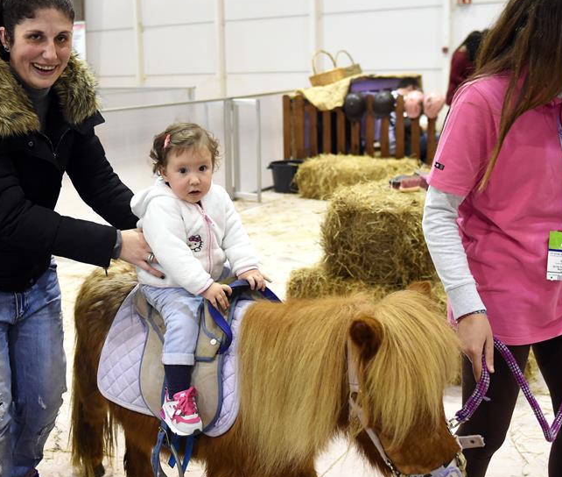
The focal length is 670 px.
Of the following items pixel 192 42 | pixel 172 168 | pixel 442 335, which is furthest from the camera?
pixel 192 42

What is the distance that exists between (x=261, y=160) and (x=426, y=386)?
20.8ft

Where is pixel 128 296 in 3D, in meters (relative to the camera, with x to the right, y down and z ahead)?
(-0.43, 0.16, 1.88)

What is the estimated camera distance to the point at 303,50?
31.1 feet

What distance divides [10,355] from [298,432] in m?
0.86

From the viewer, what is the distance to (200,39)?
10584mm

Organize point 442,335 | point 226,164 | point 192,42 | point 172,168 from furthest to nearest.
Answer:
1. point 192,42
2. point 226,164
3. point 172,168
4. point 442,335

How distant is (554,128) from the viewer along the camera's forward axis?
1.43 meters

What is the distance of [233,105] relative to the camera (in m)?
6.71

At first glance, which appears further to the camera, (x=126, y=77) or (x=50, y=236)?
(x=126, y=77)

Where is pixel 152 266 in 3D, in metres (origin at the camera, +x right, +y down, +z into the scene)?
(-0.33, 0.07, 1.71)

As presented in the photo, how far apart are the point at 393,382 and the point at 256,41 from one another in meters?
9.26

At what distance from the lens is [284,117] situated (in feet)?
25.6

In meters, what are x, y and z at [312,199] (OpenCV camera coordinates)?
(0.33, -0.41, 7.05)

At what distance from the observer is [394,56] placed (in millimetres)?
8698

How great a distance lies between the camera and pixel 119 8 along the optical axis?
11.5 metres

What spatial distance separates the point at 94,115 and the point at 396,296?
3.12ft

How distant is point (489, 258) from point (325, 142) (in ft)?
20.6

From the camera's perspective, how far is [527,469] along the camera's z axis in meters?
2.34

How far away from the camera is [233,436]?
5.16ft

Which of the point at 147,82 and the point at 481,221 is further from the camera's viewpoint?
the point at 147,82

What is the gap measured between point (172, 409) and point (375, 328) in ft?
1.77

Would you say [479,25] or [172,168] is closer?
[172,168]
